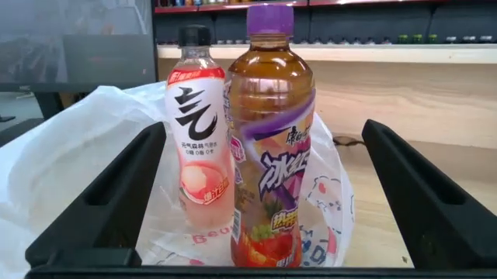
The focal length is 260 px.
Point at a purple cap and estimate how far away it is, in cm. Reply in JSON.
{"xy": [269, 18], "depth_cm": 15.6}
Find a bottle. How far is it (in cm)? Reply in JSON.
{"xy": [269, 93], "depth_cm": 15.7}
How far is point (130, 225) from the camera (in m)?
0.08
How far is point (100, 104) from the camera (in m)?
0.26
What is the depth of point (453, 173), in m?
0.39
